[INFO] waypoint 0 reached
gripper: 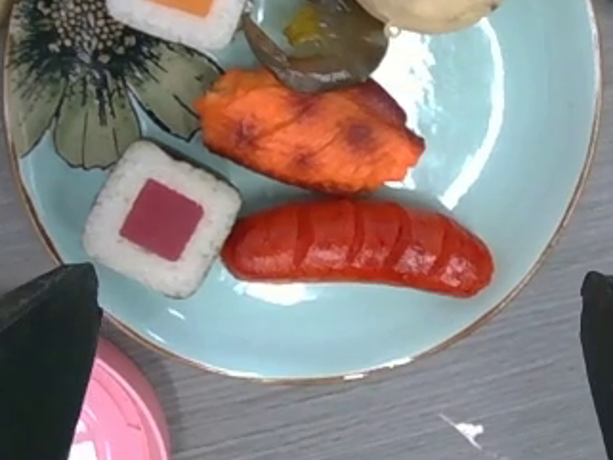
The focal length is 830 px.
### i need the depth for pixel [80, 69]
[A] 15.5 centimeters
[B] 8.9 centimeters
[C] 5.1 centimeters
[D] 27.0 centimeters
D

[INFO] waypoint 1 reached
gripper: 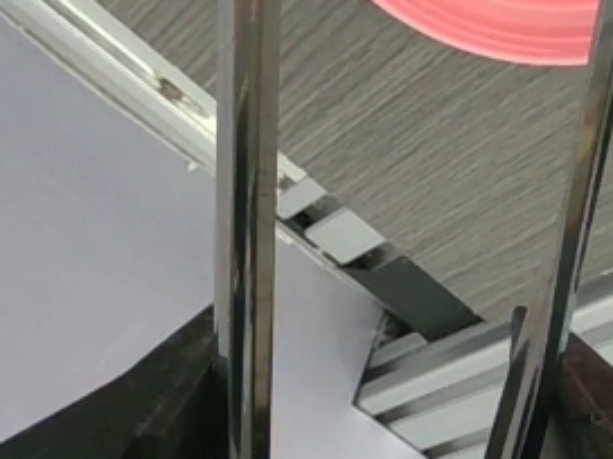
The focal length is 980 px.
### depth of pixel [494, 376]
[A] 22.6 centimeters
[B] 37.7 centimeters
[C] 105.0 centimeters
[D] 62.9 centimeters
B

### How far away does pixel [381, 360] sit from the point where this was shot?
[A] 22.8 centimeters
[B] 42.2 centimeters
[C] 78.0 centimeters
B

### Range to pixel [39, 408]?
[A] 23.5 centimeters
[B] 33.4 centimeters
B

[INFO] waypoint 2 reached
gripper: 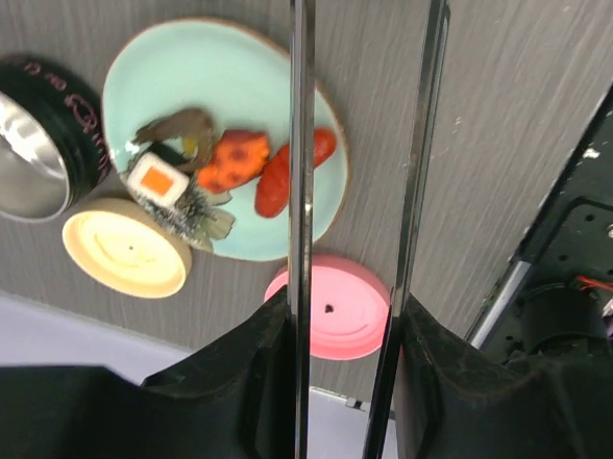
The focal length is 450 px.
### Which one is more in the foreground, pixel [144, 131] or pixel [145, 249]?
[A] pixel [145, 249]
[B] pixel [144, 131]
B

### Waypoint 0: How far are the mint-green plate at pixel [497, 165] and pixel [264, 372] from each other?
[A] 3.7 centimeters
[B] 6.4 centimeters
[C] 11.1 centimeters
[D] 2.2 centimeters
C

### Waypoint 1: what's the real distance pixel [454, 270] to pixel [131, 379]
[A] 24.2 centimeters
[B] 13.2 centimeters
A

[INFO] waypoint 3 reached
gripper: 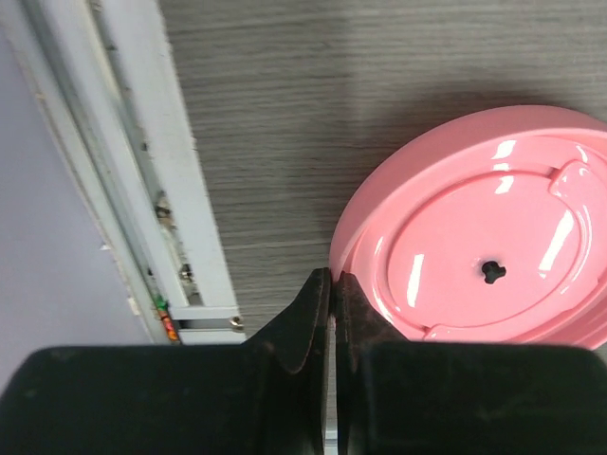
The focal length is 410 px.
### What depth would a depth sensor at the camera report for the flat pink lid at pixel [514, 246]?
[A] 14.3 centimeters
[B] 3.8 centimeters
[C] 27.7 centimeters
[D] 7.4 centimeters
A

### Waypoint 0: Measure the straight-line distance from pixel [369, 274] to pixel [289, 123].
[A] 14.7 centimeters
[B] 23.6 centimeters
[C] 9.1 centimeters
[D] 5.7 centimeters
D

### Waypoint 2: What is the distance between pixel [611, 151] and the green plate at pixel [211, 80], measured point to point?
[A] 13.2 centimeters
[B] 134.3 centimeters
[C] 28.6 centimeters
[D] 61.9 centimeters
C

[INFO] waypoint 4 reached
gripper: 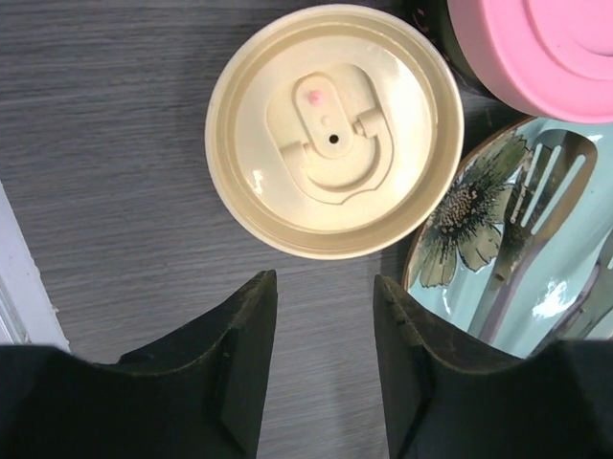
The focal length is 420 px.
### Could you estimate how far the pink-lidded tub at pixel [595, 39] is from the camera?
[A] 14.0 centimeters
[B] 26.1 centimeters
A

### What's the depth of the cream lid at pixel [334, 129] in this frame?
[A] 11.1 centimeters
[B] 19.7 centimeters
B

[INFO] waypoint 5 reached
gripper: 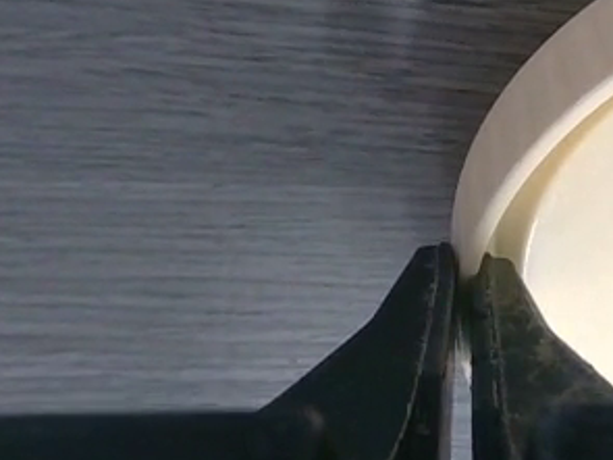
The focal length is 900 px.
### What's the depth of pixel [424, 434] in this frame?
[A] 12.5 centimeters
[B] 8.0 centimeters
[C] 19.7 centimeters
B

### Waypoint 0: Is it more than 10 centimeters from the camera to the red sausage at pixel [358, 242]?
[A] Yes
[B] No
A

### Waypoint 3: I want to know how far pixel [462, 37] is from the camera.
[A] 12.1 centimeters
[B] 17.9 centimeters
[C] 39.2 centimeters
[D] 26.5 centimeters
A

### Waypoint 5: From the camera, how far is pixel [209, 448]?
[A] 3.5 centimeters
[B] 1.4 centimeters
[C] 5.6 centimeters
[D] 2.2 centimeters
A

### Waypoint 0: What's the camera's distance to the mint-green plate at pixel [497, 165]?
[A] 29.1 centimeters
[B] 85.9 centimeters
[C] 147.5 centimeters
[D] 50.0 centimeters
A

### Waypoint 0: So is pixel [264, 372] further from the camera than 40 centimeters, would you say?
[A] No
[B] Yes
A

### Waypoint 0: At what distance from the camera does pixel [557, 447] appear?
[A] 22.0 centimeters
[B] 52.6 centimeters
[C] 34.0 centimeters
C

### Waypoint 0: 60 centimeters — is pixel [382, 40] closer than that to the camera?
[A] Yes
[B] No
A

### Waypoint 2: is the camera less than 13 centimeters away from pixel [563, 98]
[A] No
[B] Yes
A

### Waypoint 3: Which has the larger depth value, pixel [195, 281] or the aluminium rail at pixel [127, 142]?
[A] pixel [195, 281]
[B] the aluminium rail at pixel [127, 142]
A

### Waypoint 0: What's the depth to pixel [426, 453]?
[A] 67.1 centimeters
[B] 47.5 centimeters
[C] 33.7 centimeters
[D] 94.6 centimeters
C

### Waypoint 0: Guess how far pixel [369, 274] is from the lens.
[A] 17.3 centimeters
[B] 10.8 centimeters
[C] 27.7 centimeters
C

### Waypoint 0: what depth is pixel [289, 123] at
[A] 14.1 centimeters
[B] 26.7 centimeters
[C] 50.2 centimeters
B

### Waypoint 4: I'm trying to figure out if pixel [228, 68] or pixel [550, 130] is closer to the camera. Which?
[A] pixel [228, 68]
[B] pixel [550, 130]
A

